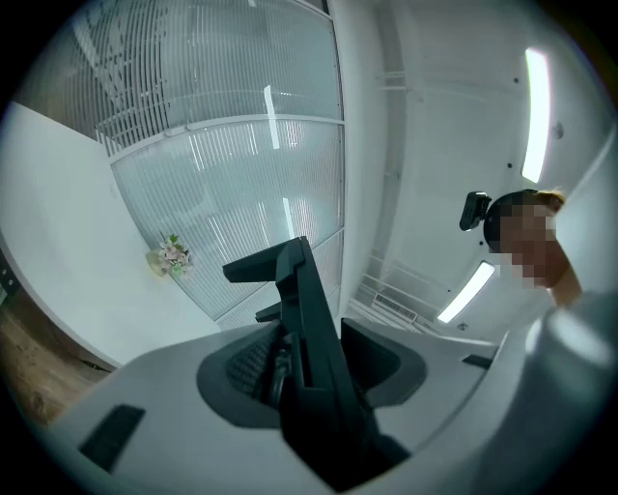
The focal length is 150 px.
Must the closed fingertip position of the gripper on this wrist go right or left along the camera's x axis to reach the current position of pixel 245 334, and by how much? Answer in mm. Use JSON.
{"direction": "left", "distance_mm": 46}

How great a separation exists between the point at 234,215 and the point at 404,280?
2.783 metres

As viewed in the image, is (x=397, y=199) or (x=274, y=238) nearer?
(x=274, y=238)

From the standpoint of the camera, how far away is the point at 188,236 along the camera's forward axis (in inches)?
23.84

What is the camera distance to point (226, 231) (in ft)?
2.439

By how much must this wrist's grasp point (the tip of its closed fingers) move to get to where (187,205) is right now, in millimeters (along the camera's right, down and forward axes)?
(-567, -257, 444)

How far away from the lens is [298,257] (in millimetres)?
142

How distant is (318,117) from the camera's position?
0.806 meters

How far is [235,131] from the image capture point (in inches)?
21.80

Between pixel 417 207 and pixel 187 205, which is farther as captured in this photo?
pixel 417 207

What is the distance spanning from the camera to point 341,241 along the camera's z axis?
1.696 meters

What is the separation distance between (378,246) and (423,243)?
80.5cm

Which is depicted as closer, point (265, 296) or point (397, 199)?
point (265, 296)

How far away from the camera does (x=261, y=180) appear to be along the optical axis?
77.3 cm

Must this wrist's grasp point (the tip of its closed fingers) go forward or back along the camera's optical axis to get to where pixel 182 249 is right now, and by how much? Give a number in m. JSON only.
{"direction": "forward", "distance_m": 0.376}

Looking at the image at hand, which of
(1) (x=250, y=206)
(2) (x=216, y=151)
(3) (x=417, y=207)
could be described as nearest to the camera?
(2) (x=216, y=151)

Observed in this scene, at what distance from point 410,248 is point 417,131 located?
1641 millimetres

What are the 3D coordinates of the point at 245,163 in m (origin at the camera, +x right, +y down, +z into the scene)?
(-0.326, -0.448, 0.671)

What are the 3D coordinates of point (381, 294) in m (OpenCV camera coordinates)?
(1.473, 0.904, 2.658)

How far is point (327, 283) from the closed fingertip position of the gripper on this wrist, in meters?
1.837

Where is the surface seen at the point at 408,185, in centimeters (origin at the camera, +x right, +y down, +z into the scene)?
(133.4, -84.5, 161.4)

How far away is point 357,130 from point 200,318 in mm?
1937

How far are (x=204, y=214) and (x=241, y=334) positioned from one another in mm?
758

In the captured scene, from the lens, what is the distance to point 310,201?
112.0cm

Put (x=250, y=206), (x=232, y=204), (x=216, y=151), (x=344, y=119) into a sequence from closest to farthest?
(x=216, y=151)
(x=232, y=204)
(x=250, y=206)
(x=344, y=119)

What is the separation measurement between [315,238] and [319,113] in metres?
1.001

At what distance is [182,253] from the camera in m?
0.478
